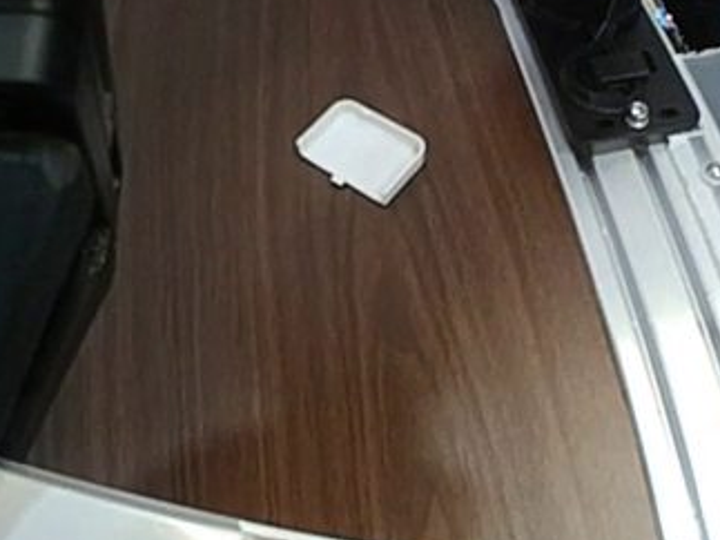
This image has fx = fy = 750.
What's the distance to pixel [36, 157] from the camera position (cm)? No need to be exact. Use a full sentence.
Seen from the camera, pixel [36, 157] lies at a depth of 8 cm.
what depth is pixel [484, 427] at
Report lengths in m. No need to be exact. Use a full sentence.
Along the camera's viewing axis, pixel [484, 427] is 0.29 m out.
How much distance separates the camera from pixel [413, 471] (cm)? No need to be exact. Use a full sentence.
From where the picture was taken, pixel [413, 471] is about 29 cm away.
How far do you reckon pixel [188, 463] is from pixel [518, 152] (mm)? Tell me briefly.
Straight-line distance, pixel [188, 463] to pixel [518, 152]: 210 mm.
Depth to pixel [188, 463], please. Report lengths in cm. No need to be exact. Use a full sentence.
Seen from the camera, pixel [188, 463] lies at a depth of 30 cm.
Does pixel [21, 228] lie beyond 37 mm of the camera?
yep
